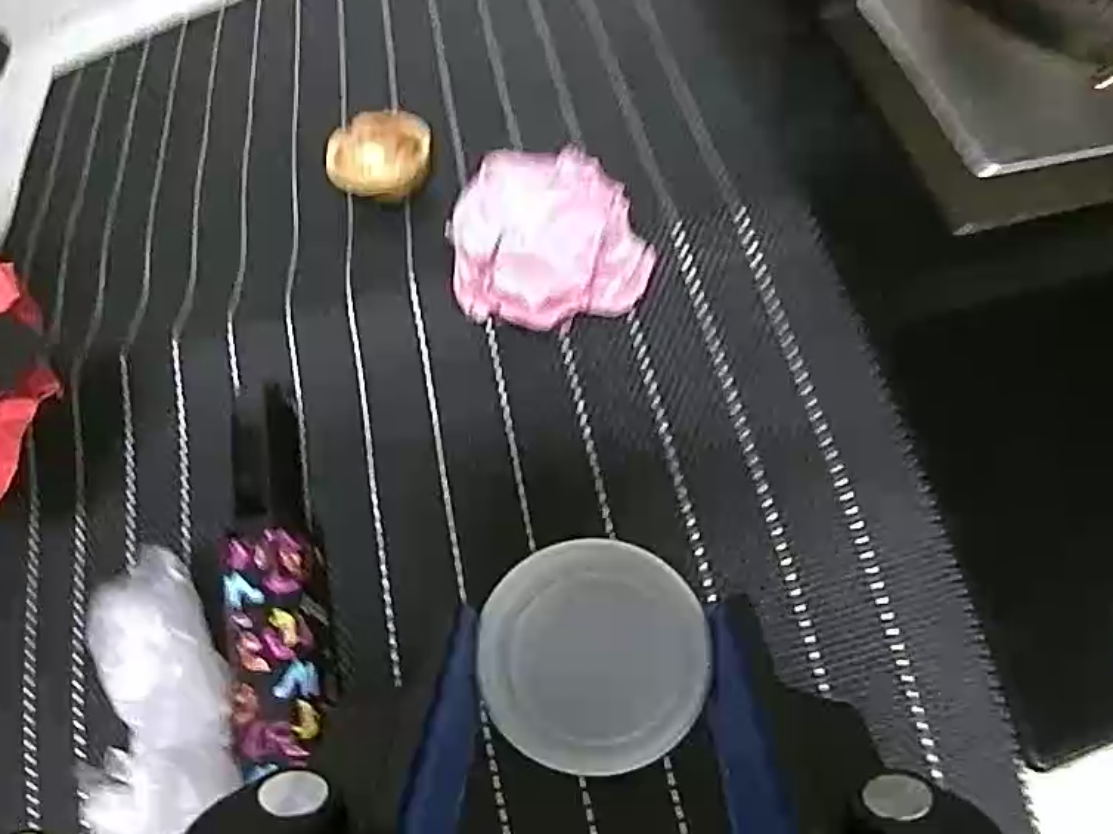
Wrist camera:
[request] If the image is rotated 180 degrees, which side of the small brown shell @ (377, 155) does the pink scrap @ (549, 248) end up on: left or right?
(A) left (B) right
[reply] (A)
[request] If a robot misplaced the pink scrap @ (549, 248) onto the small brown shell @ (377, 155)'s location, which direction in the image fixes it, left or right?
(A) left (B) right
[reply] (B)
